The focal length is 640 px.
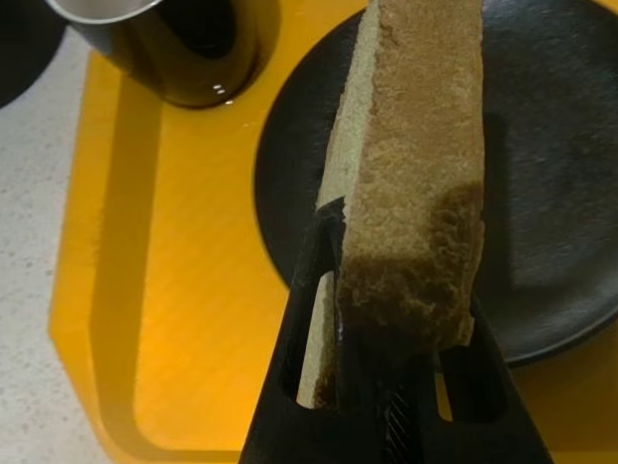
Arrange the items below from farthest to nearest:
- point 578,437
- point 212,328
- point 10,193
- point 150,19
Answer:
point 10,193, point 212,328, point 150,19, point 578,437

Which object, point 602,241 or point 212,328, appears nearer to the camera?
point 602,241

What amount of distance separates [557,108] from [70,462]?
0.300 meters

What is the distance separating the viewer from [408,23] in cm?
9.4

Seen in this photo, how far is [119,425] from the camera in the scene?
0.315 meters

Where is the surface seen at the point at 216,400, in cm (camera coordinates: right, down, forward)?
(-4.5, 8.3, 31.5)

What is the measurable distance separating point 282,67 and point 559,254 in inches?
7.36

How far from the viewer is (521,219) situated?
29.3 centimetres

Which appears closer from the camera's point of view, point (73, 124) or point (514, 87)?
point (514, 87)

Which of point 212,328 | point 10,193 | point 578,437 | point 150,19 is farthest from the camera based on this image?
point 10,193

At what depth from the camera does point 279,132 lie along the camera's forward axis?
33.8 cm

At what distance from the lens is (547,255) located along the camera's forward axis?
0.283 metres

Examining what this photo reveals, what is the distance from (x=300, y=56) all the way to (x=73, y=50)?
16.1 cm

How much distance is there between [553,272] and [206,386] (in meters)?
0.173

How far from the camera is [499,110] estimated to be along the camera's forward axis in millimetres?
317

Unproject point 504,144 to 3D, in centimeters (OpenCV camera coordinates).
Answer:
(9.4, -4.2, 30.9)

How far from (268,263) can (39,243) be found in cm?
14.6

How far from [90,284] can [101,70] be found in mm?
130

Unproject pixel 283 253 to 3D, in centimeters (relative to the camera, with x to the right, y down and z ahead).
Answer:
(-1.2, 1.0, 31.4)

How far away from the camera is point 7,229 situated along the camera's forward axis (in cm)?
39.0

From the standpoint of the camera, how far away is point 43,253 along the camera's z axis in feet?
1.233

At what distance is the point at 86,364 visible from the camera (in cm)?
31.6

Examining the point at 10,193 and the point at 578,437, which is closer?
the point at 578,437
